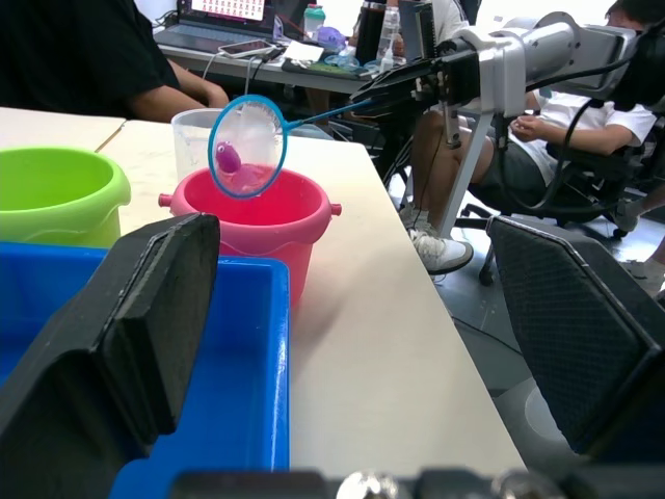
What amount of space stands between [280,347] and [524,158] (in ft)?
4.426

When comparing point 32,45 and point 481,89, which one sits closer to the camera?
point 481,89

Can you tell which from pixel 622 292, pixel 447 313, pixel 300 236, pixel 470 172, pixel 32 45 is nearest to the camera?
pixel 622 292

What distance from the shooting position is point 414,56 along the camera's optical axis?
0.427 metres

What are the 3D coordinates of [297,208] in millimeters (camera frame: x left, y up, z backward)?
(26, 33, -327)

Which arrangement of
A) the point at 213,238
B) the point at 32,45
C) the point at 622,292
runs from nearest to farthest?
the point at 622,292 < the point at 213,238 < the point at 32,45

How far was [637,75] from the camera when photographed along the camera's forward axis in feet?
1.125

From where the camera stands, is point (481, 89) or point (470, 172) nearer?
point (481, 89)

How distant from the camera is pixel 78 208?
25.2 cm

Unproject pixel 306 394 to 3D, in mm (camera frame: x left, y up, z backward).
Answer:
(16, -93, -264)

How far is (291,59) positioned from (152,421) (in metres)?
1.200

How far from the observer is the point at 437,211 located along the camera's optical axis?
4.524 feet

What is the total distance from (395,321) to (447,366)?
0.183 ft

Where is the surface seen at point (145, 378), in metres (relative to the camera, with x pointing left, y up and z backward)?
(0.028, -0.020, -0.063)

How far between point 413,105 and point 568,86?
6.09 inches

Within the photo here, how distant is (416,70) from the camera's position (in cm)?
32.3

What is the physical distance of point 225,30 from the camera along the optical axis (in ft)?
4.159

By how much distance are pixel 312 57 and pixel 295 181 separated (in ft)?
3.237

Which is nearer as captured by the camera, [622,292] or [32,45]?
[622,292]

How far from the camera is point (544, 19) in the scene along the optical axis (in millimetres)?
359

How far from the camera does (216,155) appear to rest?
0.275 meters

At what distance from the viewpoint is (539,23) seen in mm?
359
